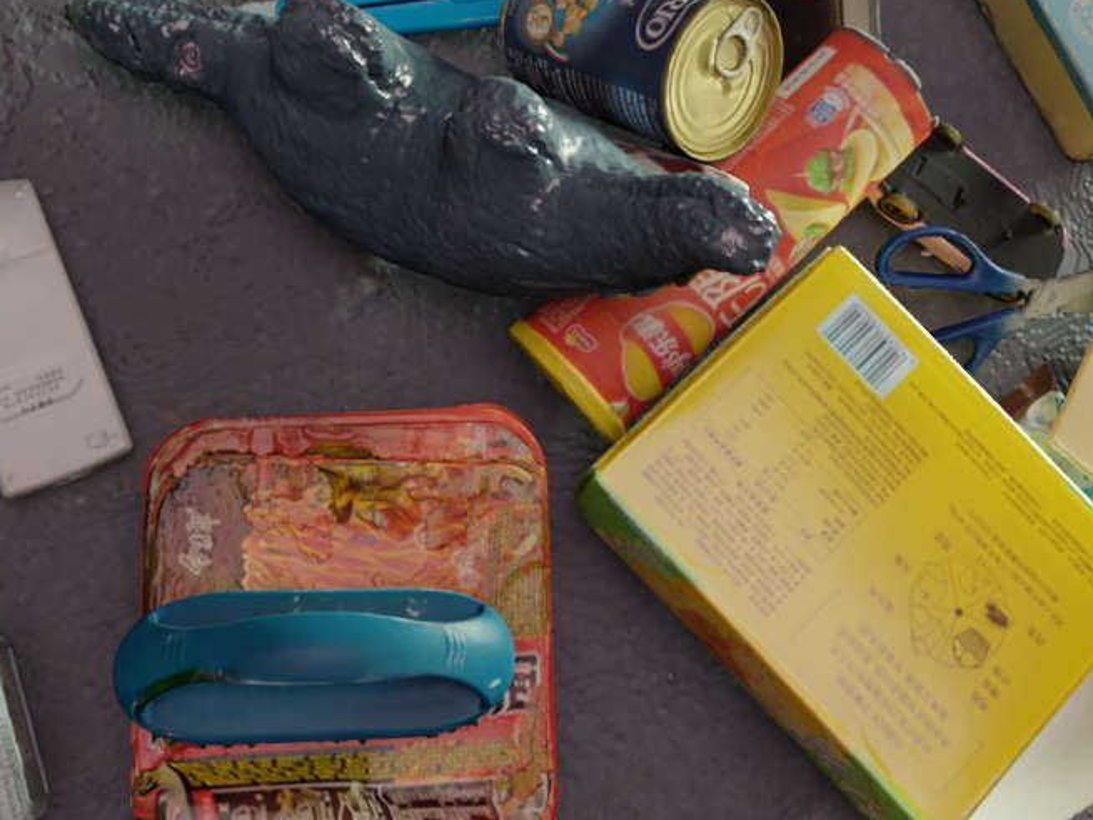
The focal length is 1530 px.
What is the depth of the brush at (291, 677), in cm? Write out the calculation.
Edge pixels: (113, 672), (515, 662)
Physical span across the line of sight ≈ 14.7 cm
Apparent span = √((515 - 113)² + (672 - 662)²) = 402 px
Distance from the camera = focal length × physical span / apparent span = 1530 × 14.7 / 402 = 55.9 cm
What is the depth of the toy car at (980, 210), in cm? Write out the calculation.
Edge pixels: (903, 161), (1048, 280)
Physical span across the line of sight ≈ 9.6 cm
Apparent span = √((1048 - 903)² + (280 - 161)²) = 188 px
Distance from the camera = focal length × physical span / apparent span = 1530 × 9.6 / 188 = 78.1 cm
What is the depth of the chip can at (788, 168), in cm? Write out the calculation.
Edge pixels: (557, 388), (902, 62)
Physical span across the line of sight ≈ 22.1 cm
Apparent span = √((902 - 557)² + (388 - 62)²) = 475 px
Distance from the camera = focal length × physical span / apparent span = 1530 × 22.1 / 475 = 71.2 cm
